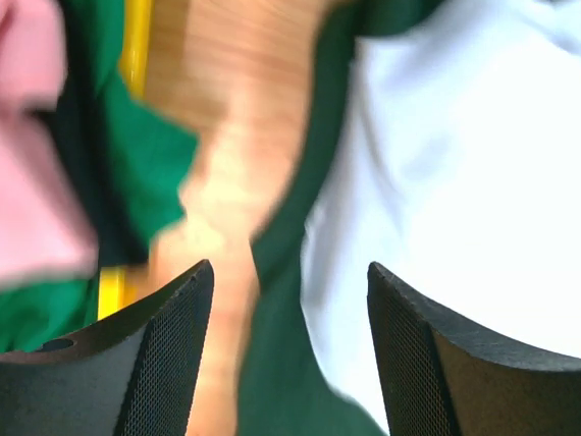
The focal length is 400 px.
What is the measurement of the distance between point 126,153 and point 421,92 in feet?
0.57

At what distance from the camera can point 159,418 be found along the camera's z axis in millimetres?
89

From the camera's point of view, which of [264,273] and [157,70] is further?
[264,273]

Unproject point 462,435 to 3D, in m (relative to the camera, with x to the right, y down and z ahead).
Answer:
(0.029, 0.037, 0.067)

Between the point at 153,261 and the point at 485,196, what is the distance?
24.6 cm

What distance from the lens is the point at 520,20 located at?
230 mm

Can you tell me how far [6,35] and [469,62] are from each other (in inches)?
9.16

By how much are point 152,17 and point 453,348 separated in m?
0.25

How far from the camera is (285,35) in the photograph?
0.796ft

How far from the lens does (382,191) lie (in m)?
0.27

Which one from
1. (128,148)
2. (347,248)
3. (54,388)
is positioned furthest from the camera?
(347,248)

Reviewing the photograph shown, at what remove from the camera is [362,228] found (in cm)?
27.8

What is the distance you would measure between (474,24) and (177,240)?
0.24 m

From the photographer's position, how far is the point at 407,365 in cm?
9.6

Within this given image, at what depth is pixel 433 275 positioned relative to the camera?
0.30 meters

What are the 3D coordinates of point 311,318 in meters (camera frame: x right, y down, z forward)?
(0.016, 0.078, 0.309)

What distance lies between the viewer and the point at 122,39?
178 millimetres

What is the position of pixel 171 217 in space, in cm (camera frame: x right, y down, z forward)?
(-6.4, 0.0, 21.5)

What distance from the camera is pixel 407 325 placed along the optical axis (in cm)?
9.6

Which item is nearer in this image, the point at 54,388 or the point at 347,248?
the point at 54,388

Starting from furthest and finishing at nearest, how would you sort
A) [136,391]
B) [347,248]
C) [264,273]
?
[264,273]
[347,248]
[136,391]

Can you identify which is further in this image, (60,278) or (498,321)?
(498,321)

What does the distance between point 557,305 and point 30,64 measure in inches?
15.00
